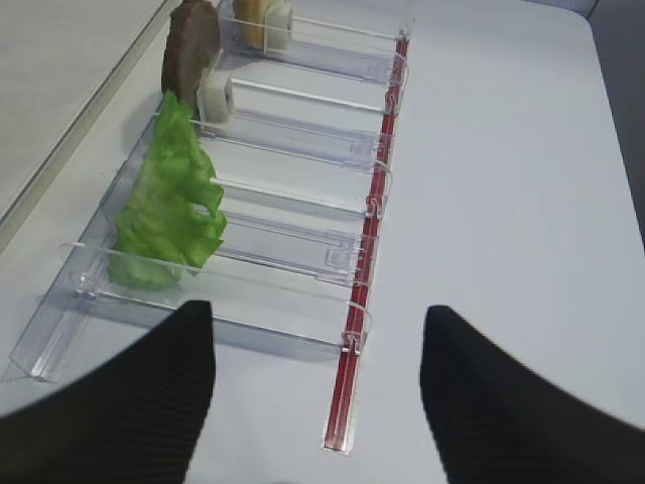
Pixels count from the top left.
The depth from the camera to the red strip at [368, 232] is 0.35 meters.
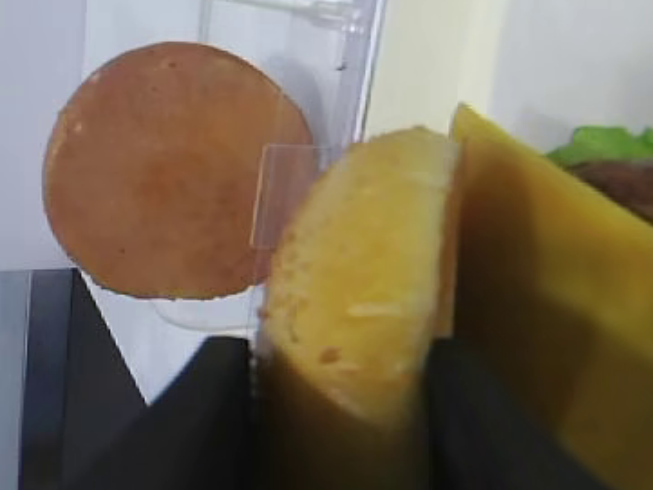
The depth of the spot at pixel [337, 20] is 0.32 meters.
